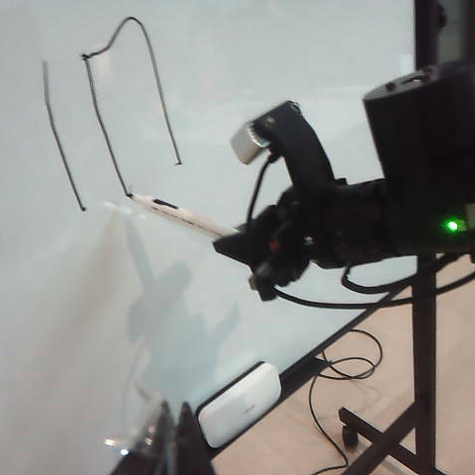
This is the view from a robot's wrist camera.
Right now, the white marker pen is 302 millimeters from the gripper tips.
